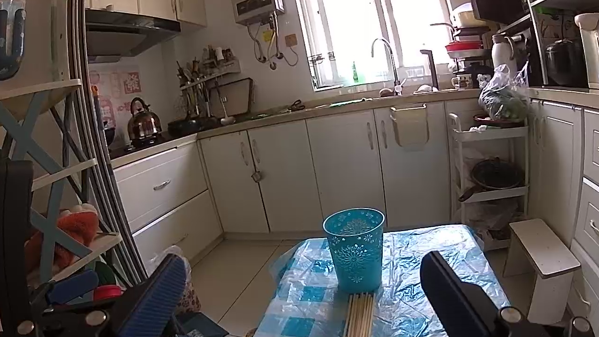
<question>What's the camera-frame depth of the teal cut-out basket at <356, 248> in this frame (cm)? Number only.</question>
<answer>55.2</answer>
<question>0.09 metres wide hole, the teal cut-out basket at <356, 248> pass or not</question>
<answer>no</answer>
